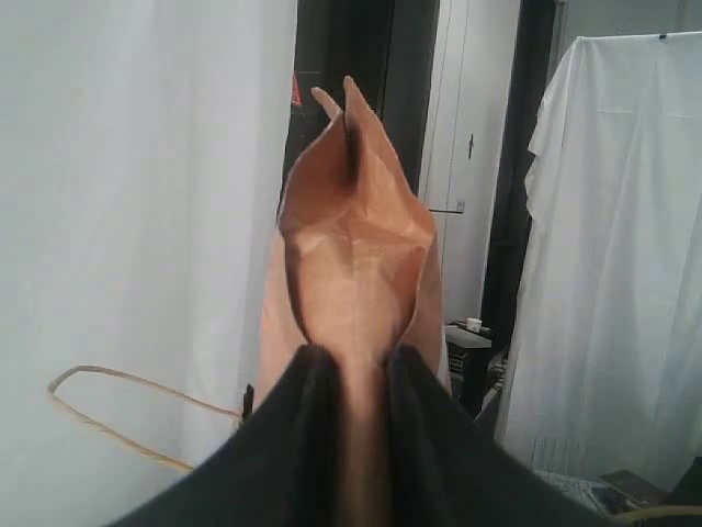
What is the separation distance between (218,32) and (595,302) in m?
1.87

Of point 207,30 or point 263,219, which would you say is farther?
point 263,219

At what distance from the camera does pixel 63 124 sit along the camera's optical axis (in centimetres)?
53.7

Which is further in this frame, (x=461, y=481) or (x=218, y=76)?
(x=218, y=76)

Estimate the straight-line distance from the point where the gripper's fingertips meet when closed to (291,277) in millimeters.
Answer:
28

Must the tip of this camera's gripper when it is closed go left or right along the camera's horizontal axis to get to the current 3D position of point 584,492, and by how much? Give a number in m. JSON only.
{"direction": "right", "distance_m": 0.827}

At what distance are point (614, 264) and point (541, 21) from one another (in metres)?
2.31

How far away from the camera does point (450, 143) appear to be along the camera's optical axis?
2625 millimetres

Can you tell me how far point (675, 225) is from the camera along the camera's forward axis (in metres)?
1.94

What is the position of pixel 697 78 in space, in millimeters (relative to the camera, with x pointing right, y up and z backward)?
(1201, 555, -1882)

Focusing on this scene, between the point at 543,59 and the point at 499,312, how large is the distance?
70.26 inches

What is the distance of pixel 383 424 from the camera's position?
0.338 ft

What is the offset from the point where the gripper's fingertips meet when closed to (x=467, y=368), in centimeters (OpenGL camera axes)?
(60.5, -62.6, -264.8)

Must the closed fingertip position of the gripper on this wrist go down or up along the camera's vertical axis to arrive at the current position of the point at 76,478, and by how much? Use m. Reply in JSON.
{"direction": "down", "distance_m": 0.234}

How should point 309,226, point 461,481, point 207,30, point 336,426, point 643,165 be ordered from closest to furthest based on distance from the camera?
point 461,481 < point 336,426 < point 309,226 < point 207,30 < point 643,165

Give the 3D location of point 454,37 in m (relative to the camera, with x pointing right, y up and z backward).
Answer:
(0.477, 0.910, -2.454)

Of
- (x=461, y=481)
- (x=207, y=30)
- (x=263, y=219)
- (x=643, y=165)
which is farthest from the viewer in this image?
(x=643, y=165)

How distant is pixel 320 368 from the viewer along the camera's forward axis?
0.335 feet

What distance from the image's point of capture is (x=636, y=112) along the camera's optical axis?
2007 millimetres

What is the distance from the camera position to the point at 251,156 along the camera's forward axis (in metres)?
0.78

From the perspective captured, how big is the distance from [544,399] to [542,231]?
690 millimetres

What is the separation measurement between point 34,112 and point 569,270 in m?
2.04

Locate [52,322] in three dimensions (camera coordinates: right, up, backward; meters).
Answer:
(-0.303, -0.084, -0.557)

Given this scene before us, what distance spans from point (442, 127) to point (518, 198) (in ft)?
4.18

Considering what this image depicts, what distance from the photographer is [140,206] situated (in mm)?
630

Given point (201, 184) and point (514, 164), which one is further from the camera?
point (514, 164)

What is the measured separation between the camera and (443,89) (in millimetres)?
2439
